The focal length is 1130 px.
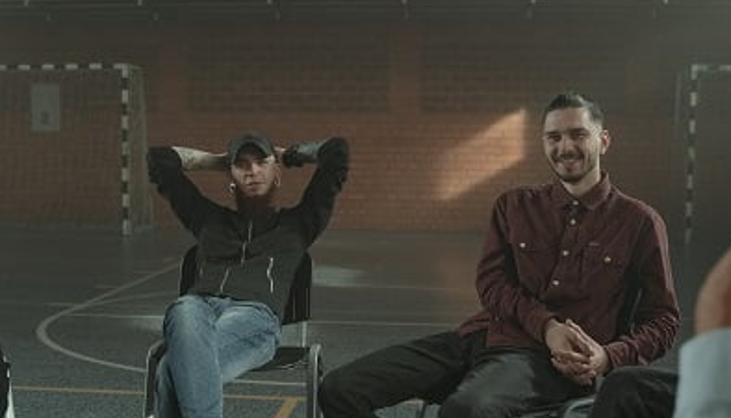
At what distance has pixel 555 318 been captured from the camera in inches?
122

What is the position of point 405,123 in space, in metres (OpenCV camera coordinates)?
(0.51, -1.10, 14.73)

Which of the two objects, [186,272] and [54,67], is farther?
[54,67]

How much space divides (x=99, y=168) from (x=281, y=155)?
11312 millimetres

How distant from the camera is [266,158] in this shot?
402 centimetres

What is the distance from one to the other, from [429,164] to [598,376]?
11.8m

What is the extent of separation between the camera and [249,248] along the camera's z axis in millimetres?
3908

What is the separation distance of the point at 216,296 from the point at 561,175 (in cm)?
123

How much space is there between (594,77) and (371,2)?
10.1ft

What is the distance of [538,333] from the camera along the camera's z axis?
3.08 metres

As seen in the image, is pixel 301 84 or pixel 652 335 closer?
pixel 652 335

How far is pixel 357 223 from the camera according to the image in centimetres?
1499

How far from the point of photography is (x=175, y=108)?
14936mm

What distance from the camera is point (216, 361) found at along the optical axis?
325 centimetres

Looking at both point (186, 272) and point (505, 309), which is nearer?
point (505, 309)

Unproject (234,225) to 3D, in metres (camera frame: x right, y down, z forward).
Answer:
(-0.46, 0.06, 3.98)

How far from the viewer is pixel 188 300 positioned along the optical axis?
3.47m

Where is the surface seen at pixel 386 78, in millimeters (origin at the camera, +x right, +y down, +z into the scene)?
(272, -1667, 14688)

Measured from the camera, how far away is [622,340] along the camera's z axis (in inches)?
120

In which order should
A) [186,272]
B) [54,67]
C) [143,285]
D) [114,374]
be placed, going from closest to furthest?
[186,272]
[114,374]
[143,285]
[54,67]

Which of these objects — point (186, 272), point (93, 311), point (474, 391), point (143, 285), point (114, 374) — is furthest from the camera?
point (143, 285)

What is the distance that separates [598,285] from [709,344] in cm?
218

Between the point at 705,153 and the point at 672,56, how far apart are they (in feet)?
4.31
